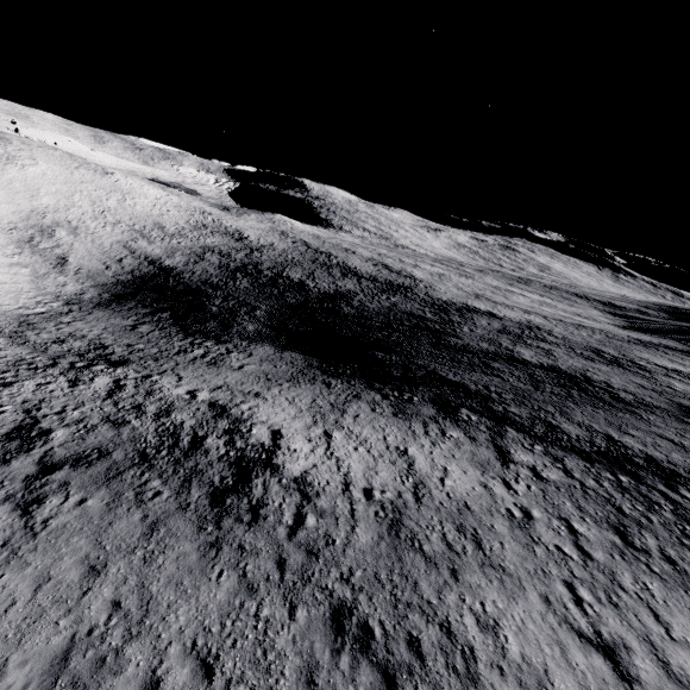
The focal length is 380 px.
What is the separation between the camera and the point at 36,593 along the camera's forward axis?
30.0 feet

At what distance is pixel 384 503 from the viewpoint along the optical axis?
587 inches

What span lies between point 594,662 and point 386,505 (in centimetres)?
730

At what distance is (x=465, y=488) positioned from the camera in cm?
1685

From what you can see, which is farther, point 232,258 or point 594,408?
point 232,258

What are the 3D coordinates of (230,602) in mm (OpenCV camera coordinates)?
(-2887, 6512, 9664)

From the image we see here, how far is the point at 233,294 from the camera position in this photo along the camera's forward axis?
61.0 metres

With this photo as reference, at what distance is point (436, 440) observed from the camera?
2152 cm

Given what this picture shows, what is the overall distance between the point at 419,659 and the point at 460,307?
217ft

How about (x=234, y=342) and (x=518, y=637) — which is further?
(x=234, y=342)

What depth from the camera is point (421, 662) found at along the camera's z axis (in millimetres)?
8873

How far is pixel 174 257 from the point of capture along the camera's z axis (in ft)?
239

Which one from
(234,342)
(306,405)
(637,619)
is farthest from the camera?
(234,342)

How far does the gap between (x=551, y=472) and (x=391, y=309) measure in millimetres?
43558

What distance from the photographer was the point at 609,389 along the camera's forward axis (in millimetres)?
35238

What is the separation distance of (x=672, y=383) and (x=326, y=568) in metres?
45.7

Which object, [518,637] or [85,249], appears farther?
[85,249]

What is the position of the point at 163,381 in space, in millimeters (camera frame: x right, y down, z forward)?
(-12636, 2549, 26811)

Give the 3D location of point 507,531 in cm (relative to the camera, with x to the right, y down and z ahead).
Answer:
(613, 701, 1421)

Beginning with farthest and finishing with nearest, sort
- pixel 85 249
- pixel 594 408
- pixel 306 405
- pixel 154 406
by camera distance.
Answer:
1. pixel 85 249
2. pixel 594 408
3. pixel 306 405
4. pixel 154 406

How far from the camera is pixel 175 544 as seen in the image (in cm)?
1133

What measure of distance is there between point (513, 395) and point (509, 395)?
33 centimetres

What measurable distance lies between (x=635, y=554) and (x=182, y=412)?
850 inches
